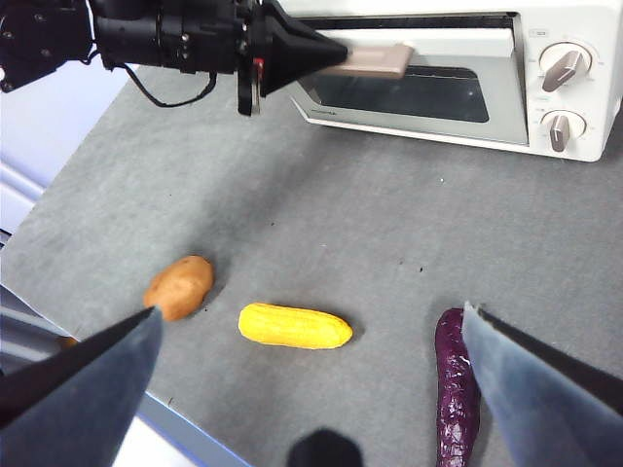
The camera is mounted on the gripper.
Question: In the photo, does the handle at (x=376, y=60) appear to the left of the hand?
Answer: nope

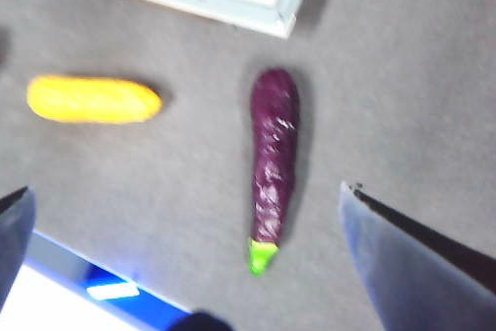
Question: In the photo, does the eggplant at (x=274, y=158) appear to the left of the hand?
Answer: nope

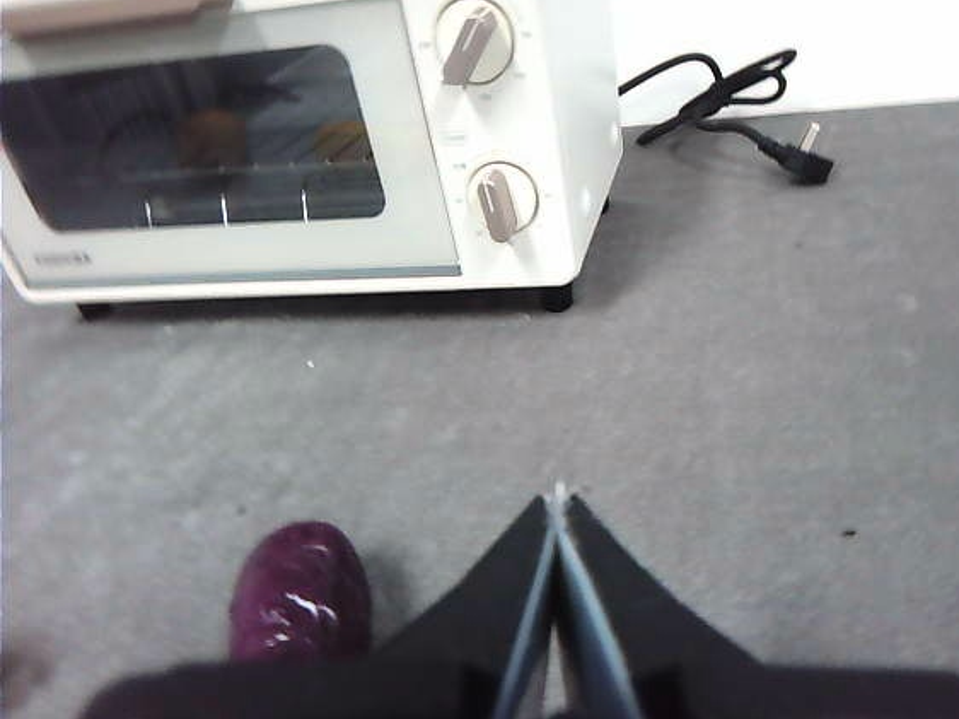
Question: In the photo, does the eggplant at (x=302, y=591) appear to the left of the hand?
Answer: yep

